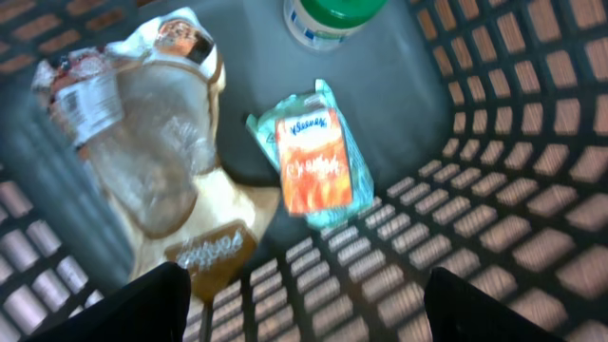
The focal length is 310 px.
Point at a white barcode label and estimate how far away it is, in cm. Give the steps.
Pixel: (89, 99)
Opposite edges: (82, 80), (102, 129)
Size in pixels = √((102 − 82)² + (129 − 80)²) = 53 px
Real size ≈ 3.7 cm
Distance = focal length × real size ÷ size in pixels = 310 × 3.7 ÷ 53 = 21.6 cm
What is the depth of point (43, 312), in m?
0.202
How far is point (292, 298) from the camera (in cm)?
20.9
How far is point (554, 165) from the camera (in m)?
0.194
